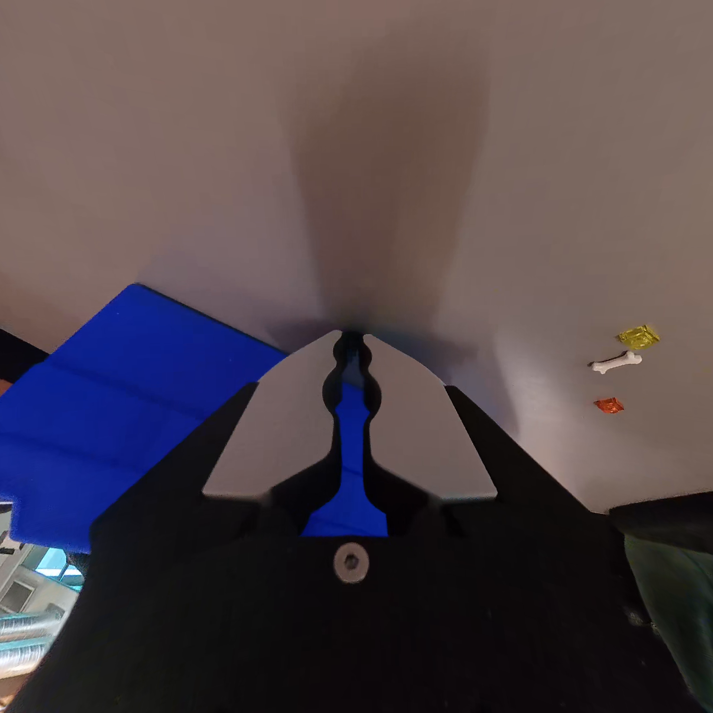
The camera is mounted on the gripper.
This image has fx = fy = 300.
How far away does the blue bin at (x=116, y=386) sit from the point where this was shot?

The depth is 115 mm.

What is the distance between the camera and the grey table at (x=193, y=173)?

It's roughly 93 mm from the lens.

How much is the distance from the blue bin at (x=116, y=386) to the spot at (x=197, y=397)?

Around 28 mm, point to point.

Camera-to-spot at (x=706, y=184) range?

Its depth is about 69 mm.

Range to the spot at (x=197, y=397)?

That's 129 mm.

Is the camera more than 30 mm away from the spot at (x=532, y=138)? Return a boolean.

True

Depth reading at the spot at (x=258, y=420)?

80 mm.

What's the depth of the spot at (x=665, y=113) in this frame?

It's roughly 61 mm from the lens.

